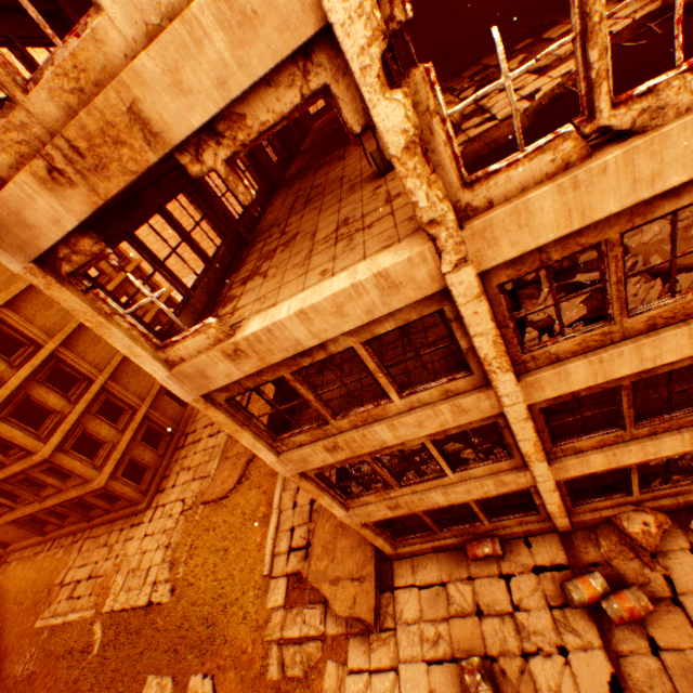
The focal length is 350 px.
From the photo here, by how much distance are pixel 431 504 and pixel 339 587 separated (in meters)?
4.88

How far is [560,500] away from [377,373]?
6.13 meters

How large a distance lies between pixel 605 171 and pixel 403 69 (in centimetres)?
1495

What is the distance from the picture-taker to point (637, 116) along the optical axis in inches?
137

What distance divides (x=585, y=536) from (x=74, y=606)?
79.1 feet

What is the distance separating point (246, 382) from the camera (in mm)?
6137

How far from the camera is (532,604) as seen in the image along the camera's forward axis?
8.71m

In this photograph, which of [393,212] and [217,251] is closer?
[393,212]

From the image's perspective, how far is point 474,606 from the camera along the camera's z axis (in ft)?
30.4

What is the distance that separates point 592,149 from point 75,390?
24498 millimetres

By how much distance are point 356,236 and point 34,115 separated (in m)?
4.14

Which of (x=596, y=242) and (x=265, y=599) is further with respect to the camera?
(x=265, y=599)

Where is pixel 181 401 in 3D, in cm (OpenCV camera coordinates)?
(-1311, 434, 2750)

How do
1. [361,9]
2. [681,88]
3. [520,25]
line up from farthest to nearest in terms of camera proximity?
[520,25] → [681,88] → [361,9]

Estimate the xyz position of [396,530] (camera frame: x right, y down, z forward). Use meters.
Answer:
(1.65, 6.01, 11.35)

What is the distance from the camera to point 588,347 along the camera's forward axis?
17.9ft

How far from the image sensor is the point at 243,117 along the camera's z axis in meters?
3.57

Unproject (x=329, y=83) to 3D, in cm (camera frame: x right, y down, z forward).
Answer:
(-16, -255, 337)

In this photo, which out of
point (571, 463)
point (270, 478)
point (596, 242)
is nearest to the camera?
point (596, 242)

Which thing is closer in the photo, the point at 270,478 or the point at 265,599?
the point at 265,599

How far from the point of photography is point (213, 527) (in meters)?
16.0

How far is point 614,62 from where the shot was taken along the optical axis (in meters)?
12.8

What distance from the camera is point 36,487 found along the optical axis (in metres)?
20.0
